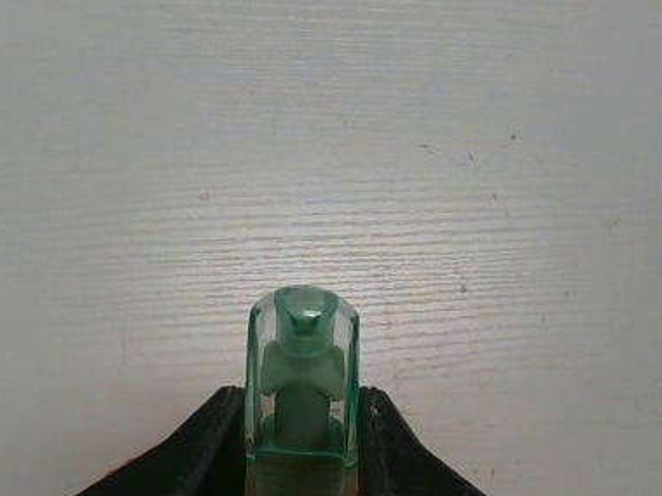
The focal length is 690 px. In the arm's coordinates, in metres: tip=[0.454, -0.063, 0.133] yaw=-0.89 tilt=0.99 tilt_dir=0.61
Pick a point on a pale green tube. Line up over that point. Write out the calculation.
Pale green tube: pixel (301, 358)
Going straight down, the gripper lands at: (302, 403)
Gap right in the image ≈ -0.002 m
Gap up in the image ≈ 0.009 m
Image right, in the arm's axes = (cos(yaw), sin(yaw)) = (cos(-0.89), sin(-0.89)) = (0.629, -0.777)
Image up, in the arm's axes = (-sin(yaw), cos(yaw)) = (0.777, 0.629)
Move = gap right · image right + gap up · image up = -0.002 · (0.629, -0.777) + 0.009 · (0.777, 0.629) = (0.006, 0.007) m
New position = tip + move = (0.454, -0.063) + (0.006, 0.007) = (0.460, -0.056) m
Distance to move = √(0.006² + 0.007²) = 0.009 m
Lined up before moving (within 0.02 m)? 0.009 < 0.02, so yes
